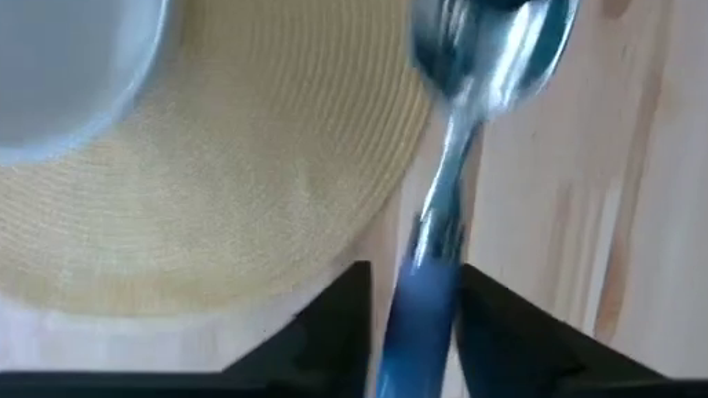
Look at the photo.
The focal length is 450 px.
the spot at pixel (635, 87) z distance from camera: 0.248 meters.
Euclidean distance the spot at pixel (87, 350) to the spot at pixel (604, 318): 0.331 meters.
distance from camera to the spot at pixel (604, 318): 0.276 meters.
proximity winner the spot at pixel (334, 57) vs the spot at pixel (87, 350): The spot at pixel (334, 57).
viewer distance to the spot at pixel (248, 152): 0.261 meters.
